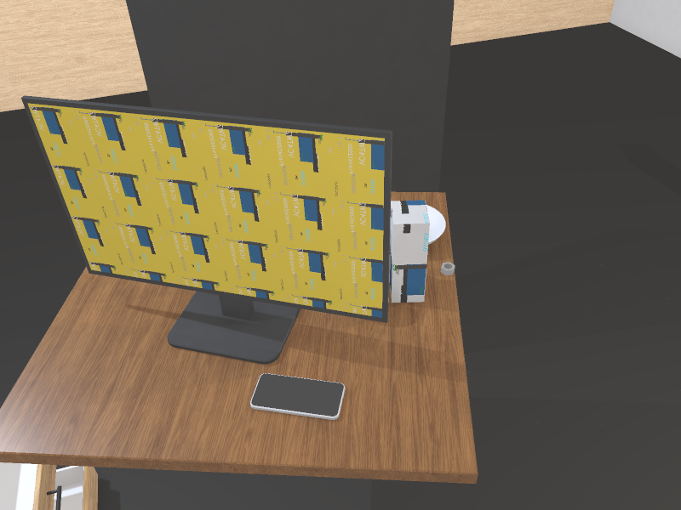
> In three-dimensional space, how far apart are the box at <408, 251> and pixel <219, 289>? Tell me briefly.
Just about 352mm.
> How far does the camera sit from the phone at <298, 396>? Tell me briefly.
About 1020mm.
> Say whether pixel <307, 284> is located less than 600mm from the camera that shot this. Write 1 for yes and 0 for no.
0
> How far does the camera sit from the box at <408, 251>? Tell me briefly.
I'd estimate 1117mm.
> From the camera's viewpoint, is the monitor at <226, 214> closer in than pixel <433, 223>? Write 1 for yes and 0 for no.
1
